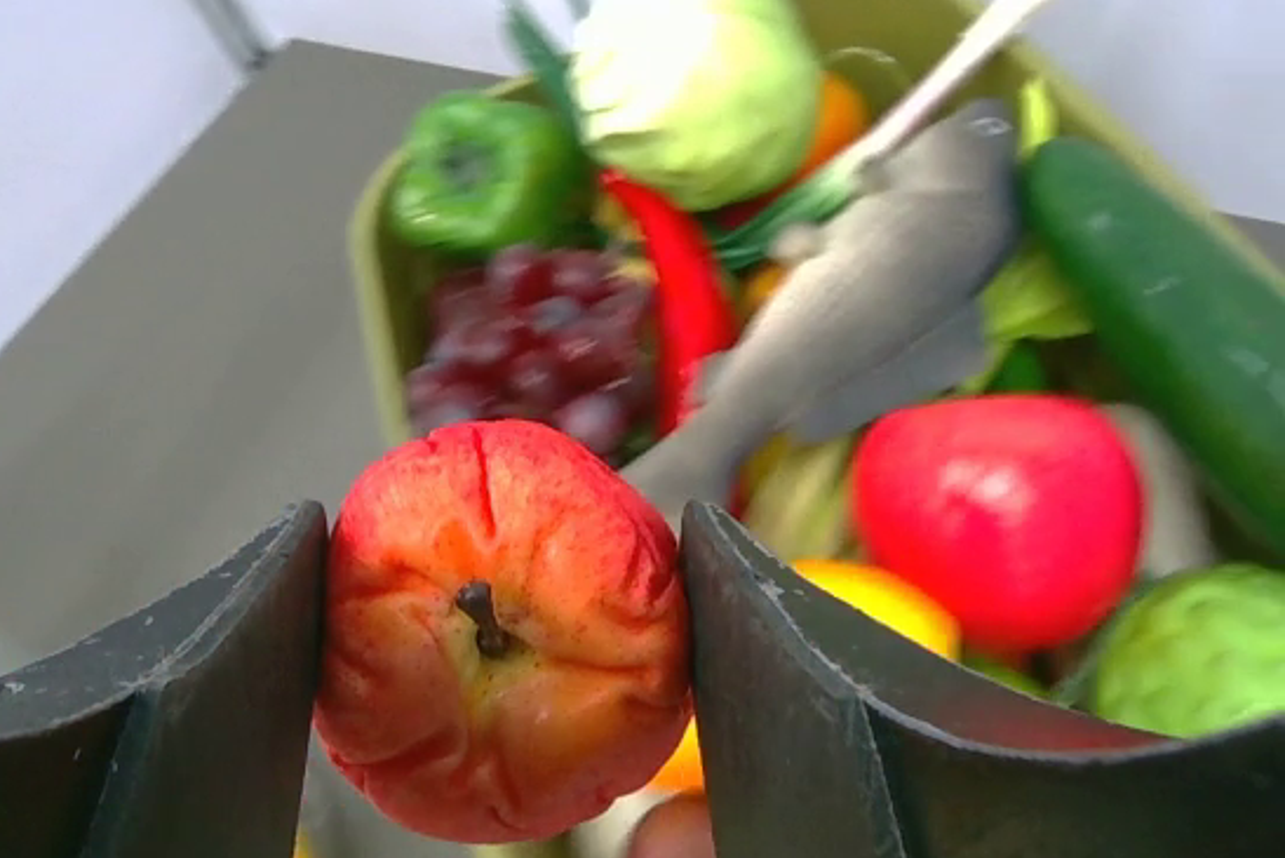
<question>Would a left-to-right scan of this photo reach the grey fish at pixel (870, 330) before the green pepper at pixel (494, 177)?</question>
<answer>no</answer>
<question>Suppose the green pepper at pixel (494, 177) and the grey fish at pixel (870, 330) trade spots. Would the green pepper at pixel (494, 177) then be the one farther left in the image?</question>
<answer>no</answer>
